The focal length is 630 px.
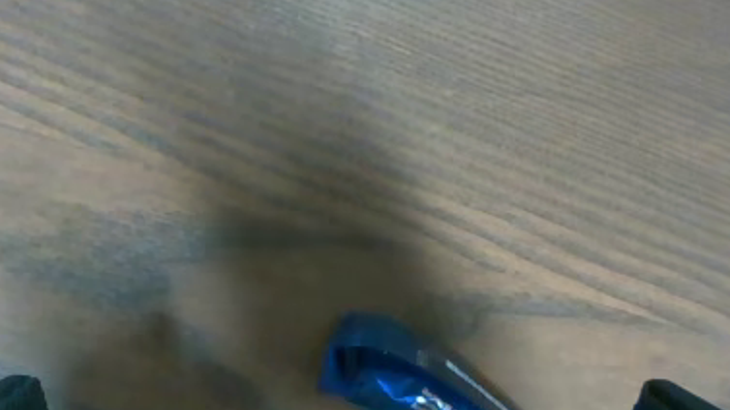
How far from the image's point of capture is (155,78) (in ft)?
0.695

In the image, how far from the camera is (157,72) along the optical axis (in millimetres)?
213

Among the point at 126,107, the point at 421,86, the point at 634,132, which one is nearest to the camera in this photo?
the point at 126,107

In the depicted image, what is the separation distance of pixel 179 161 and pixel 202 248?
3.1 cm

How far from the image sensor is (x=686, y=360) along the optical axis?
0.233 metres

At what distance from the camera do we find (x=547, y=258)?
0.759 feet

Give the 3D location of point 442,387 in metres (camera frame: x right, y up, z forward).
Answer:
(0.022, -0.052, 0.180)

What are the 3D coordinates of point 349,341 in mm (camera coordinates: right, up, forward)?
(-5, -40, 185)

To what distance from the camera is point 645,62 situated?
0.920 feet

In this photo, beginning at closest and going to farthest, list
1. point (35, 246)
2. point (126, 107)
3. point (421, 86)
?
point (35, 246)
point (126, 107)
point (421, 86)

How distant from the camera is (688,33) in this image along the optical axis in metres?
0.295

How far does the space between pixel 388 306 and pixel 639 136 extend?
0.135 m

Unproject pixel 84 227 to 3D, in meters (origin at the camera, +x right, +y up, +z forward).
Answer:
(-0.086, -0.007, 0.188)

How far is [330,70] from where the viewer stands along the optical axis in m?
0.233

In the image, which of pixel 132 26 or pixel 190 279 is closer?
pixel 190 279

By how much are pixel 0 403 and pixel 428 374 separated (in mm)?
122

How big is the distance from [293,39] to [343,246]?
0.267ft

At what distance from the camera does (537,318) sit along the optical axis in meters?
0.221

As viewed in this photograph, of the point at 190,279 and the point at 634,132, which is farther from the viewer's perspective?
the point at 634,132

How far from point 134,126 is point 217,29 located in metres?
0.049

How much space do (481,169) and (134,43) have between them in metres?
0.133

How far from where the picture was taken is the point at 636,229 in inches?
9.73

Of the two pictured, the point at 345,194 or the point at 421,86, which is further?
the point at 421,86
